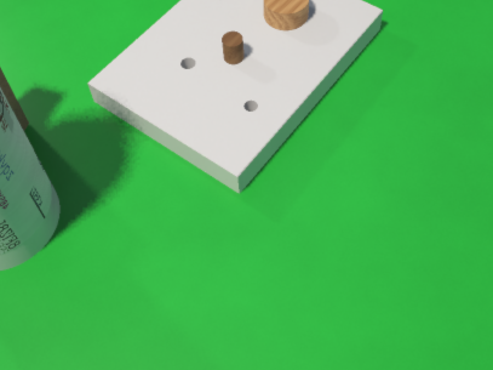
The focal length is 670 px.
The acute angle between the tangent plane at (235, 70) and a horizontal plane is 1°.
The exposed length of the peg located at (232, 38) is 1.4 cm.
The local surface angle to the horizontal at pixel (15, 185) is 90°.
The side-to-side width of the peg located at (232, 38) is 1.1 cm.
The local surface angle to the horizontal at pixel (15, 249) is 89°.
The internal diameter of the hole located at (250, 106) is 0.7 cm.
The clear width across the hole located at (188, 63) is 0.8 cm.
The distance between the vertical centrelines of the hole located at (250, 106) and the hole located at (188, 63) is 4.5 cm.
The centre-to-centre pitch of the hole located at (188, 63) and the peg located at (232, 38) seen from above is 2.5 cm.
